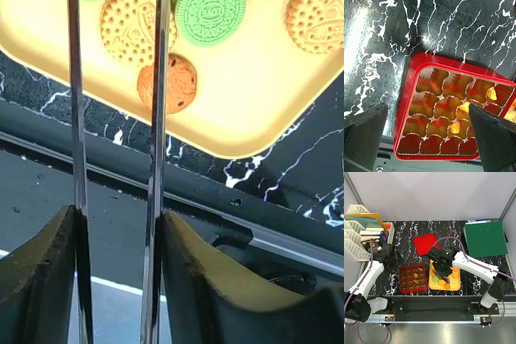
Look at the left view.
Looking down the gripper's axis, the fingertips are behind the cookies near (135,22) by 13.6 cm.
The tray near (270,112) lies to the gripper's right.
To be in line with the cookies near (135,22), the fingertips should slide 0.9 cm right.
